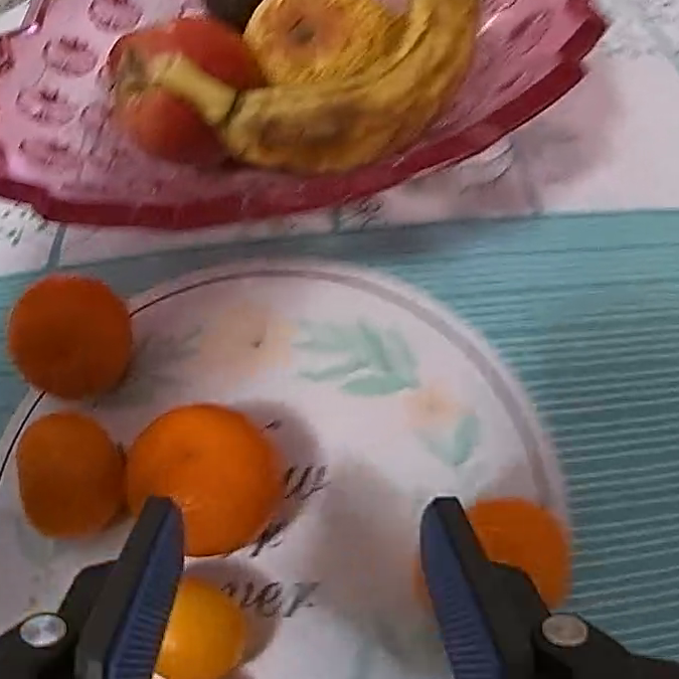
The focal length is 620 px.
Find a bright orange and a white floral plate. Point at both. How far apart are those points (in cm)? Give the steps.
Bright orange: pixel (200, 456), depth ≈ 16.3 cm
White floral plate: pixel (385, 405), depth ≈ 19.8 cm
Gap across the image ≈ 5.6 cm
Depth gap = 19.8 - 16.3 = 3.5 cm
Distance = √(gap across the image² + depth gap²) = √(5.6² + 3.5²) = 6.6 cm
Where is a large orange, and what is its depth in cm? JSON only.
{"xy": [66, 460], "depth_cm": 17.3}
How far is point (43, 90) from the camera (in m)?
0.25
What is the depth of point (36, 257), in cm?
26.3
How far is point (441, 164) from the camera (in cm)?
15.4
